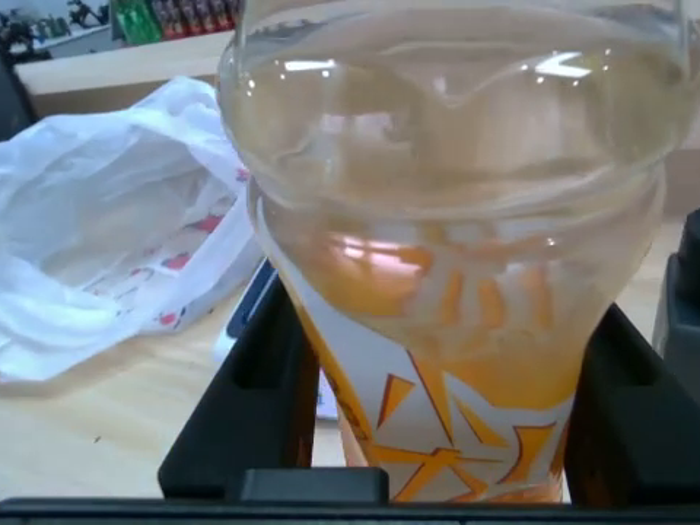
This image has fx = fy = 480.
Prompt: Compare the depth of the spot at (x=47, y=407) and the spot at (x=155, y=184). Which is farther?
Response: spot at (x=155, y=184)

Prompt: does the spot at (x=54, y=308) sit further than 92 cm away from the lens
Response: No

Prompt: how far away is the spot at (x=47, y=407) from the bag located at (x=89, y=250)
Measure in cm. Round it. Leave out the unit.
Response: 24

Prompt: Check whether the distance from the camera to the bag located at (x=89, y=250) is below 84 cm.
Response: Yes

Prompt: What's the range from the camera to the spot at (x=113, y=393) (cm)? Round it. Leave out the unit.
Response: 43

